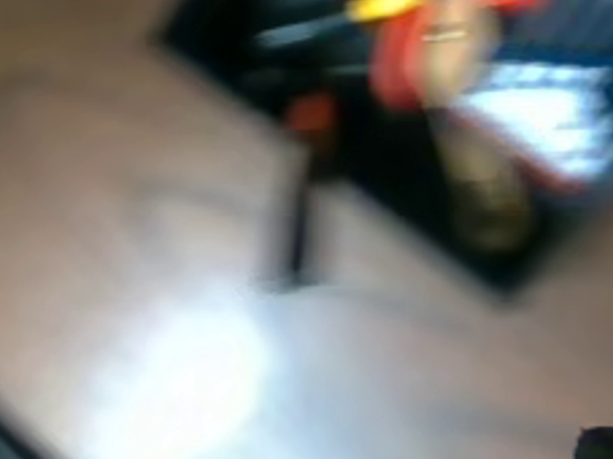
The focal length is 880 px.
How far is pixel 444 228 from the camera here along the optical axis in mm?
436

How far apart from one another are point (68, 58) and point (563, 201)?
27.5 cm

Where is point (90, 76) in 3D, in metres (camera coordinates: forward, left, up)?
(0.492, 0.125, 0.089)

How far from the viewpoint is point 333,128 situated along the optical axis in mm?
427

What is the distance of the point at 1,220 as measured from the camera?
0.510m

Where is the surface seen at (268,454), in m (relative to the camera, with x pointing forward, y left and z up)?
(0.473, 0.022, -0.118)

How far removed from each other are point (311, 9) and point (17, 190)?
204 millimetres

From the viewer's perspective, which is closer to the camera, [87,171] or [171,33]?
[171,33]

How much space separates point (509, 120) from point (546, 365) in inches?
4.59

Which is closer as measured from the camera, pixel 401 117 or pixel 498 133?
pixel 498 133

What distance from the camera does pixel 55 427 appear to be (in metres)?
0.505

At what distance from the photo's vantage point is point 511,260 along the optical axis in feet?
1.376

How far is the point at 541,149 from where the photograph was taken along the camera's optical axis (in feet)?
1.349

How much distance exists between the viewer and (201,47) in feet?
1.398

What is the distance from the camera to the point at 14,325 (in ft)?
1.674

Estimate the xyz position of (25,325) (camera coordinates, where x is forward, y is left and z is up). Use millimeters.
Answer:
(508, 168, -58)

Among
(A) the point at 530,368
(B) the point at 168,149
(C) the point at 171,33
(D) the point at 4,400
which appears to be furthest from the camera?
(D) the point at 4,400

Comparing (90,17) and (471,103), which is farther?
(90,17)

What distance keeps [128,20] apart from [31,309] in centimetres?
18.0

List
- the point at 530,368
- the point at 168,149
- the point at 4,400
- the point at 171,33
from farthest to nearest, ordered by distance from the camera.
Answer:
the point at 4,400
the point at 168,149
the point at 530,368
the point at 171,33

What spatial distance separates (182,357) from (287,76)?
16.3 centimetres

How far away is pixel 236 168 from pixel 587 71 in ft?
0.574

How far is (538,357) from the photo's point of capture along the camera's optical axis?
17.23 inches
